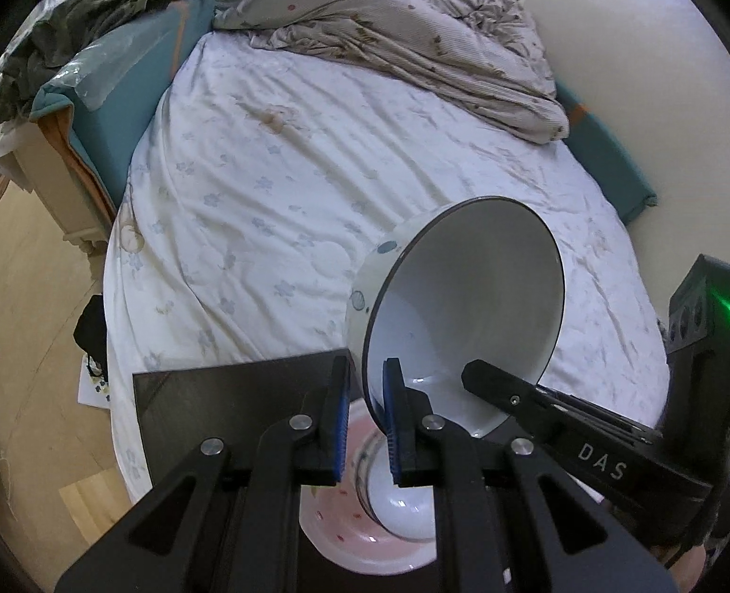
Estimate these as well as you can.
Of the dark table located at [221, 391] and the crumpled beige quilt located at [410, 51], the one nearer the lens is the dark table.
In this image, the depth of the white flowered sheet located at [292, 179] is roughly 0.39 meters.
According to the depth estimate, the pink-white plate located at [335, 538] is 0.20 meters from the camera.
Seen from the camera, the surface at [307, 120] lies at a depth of 0.46 meters.
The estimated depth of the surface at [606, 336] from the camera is 0.47 meters.
